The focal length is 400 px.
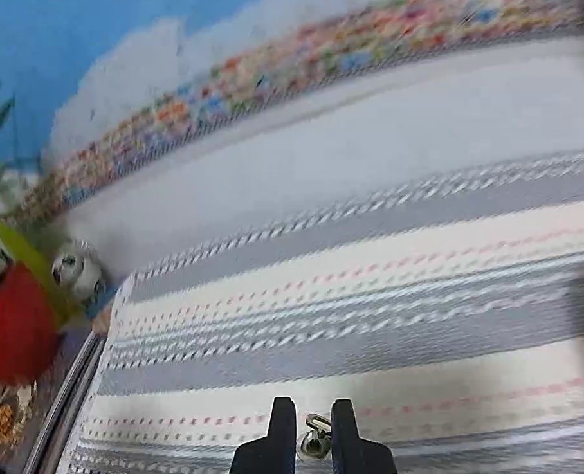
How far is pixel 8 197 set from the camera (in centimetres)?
49.1

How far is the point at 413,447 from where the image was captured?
0.189 m

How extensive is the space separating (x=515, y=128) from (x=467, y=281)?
0.158 metres

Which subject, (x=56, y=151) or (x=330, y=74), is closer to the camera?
(x=330, y=74)

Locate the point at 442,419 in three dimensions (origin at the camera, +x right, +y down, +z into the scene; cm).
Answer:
(8.6, 10.1, 19.5)

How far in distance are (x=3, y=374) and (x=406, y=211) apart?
47.7cm

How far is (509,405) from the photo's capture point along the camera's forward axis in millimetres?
180

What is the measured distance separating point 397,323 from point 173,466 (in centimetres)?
19.8

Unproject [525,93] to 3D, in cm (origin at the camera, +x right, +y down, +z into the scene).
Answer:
(19.6, -13.4, 28.4)

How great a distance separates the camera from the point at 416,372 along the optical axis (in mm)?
228

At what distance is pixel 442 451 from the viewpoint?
18.0cm

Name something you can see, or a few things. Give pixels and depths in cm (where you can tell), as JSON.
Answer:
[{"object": "red pot", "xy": [7, 332], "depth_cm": 35.1}, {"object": "small metal clasp", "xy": [316, 439]}]

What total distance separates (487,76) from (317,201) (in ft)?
0.678

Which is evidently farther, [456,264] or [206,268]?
[206,268]

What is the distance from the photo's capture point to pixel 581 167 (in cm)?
27.7

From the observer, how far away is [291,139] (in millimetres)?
368

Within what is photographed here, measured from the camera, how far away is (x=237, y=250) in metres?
0.409

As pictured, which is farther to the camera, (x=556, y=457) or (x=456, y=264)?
(x=456, y=264)
